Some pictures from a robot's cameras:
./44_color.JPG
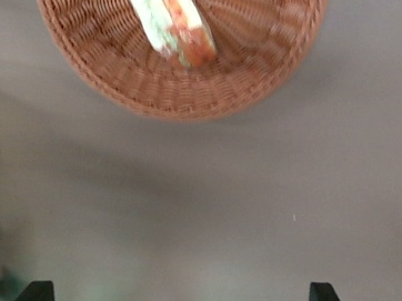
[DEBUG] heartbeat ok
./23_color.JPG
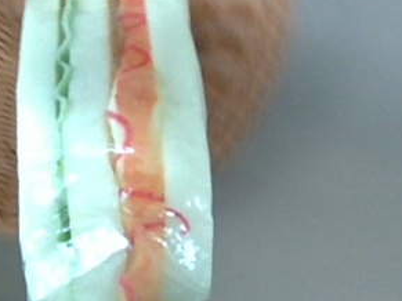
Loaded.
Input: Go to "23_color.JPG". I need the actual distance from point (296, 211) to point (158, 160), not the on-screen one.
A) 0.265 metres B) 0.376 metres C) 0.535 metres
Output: A
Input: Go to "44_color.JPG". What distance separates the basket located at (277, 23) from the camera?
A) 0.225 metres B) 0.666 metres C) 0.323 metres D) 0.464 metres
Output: D
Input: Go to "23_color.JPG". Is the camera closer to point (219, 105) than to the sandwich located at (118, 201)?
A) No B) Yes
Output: A
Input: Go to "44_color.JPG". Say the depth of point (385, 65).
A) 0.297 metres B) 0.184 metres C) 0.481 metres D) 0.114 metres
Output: C
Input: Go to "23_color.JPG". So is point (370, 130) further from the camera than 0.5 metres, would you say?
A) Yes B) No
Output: B
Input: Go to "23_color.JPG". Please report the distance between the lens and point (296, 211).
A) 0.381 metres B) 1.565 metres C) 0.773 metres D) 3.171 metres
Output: A
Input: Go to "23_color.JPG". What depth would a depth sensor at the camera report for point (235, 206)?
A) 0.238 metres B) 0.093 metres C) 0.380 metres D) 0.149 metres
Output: C
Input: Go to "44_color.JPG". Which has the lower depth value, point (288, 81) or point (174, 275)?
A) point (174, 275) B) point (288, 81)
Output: B
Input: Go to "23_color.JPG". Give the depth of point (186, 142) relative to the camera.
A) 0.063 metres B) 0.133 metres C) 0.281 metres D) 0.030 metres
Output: B
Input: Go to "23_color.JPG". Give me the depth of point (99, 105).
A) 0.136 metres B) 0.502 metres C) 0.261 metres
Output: A
